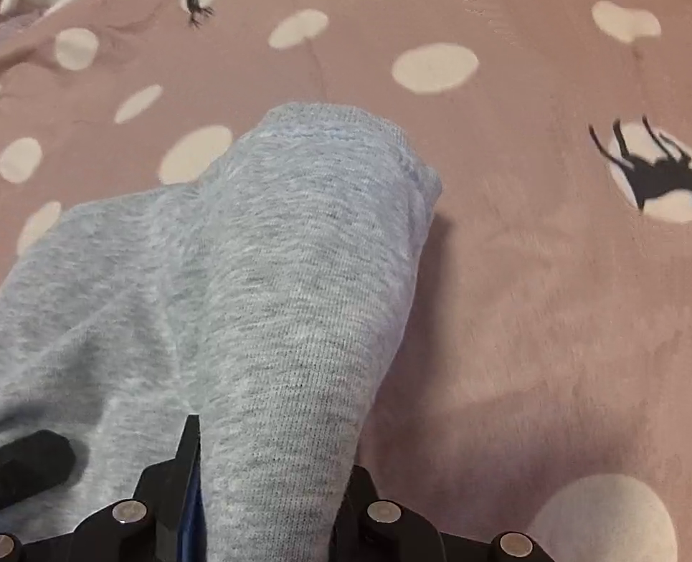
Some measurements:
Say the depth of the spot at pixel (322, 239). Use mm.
That's 110 millimeters.
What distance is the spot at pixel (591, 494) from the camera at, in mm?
About 132 millimeters.
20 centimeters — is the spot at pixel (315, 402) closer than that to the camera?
yes
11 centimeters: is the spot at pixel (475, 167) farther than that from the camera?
yes
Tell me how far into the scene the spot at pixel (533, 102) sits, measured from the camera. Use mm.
Close to 255 millimeters.
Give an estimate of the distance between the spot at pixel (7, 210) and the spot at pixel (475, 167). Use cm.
approx 53 centimeters
